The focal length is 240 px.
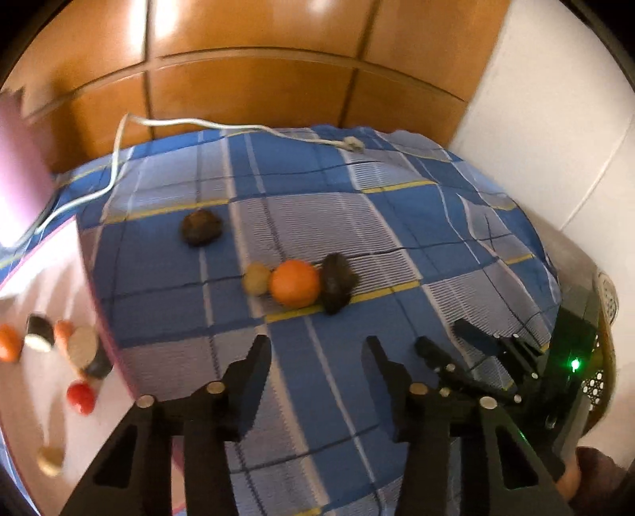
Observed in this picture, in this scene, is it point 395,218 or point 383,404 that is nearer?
point 383,404

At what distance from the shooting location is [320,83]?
1.194 feet

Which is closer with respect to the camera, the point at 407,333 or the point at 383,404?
the point at 383,404

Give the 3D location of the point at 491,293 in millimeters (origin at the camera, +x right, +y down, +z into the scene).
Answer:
(235, 23, 264)

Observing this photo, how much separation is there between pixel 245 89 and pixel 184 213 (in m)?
0.282

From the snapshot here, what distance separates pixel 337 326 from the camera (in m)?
0.201

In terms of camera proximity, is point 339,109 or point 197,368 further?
point 339,109

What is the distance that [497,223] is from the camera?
33.6 centimetres

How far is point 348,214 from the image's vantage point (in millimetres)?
292

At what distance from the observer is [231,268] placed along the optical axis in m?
0.216

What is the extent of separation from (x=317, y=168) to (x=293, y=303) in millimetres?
225

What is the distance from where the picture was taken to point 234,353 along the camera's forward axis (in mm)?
171

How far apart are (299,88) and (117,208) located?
0.377 meters

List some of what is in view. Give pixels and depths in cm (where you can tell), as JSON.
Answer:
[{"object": "pale pink tray", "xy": [52, 270]}, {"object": "blue checked bedspread", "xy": [357, 222], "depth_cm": 28.7}, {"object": "orange", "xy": [295, 284], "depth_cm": 18.0}, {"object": "dark wrinkled fruit", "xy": [336, 283], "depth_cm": 18.3}, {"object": "small yellowish fruit", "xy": [257, 279], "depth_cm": 19.4}]

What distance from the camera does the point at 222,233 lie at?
23.7cm

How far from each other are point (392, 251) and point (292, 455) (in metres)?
0.227

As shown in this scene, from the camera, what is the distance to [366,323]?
20.8cm

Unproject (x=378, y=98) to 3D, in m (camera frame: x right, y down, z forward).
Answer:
(0.141, -0.396, 0.423)
